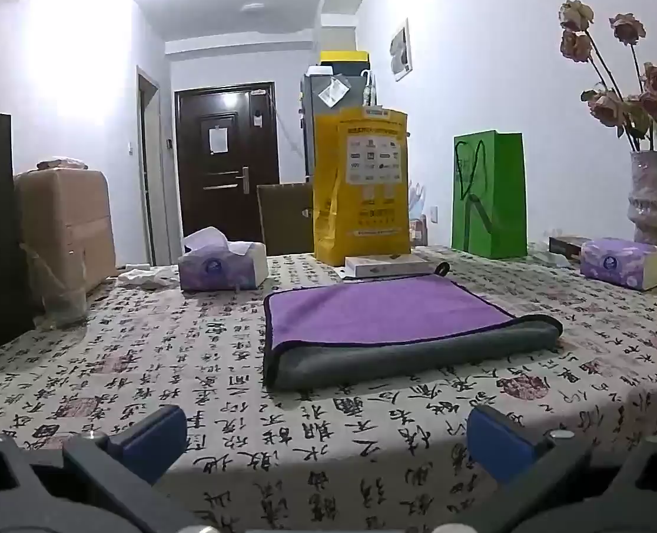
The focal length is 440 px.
### farther from camera: the cardboard box @ (66, 227) than the flat white box @ (385, 265)? Write 1 for yes and 0 for no.
0

### Give the depth of the patterned tablecloth @ (189, 380) relative to the camera. In mm, please. Leave out the unit.
369

### I need the actual distance from the purple towel @ (382, 315) to the patterned tablecloth @ (189, 380), not the on-screen one. In mm, please. Leave out the unit.
243

### depth of the spot at pixel (196, 107)
In mm, please. Leave out the unit.
4694

### what is distance of the spot at pixel (139, 75) to the camera
In mm, please. Leave out the unit.
3403

### For the purple towel @ (382, 315) and the yellow bag @ (359, 186), which is farther from the camera?
yellow bag

### For this image, determine the depth of the spot at pixel (118, 10). In mm, please. Leave out the unit.
2729

